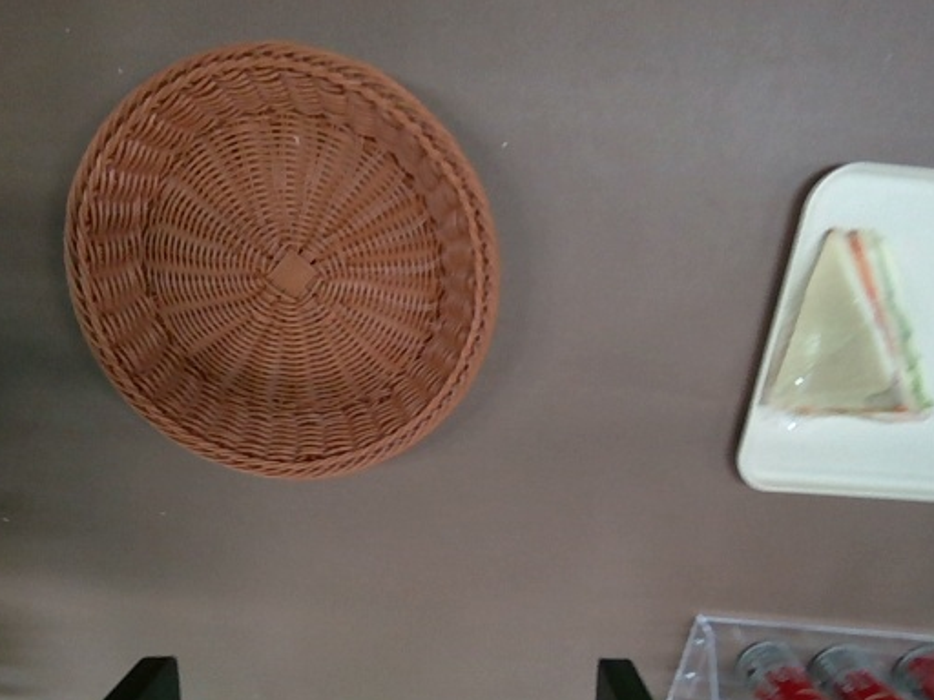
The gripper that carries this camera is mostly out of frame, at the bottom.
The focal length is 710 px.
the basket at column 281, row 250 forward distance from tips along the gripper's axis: 377mm
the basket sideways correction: Left 105mm
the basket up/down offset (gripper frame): Up 132mm
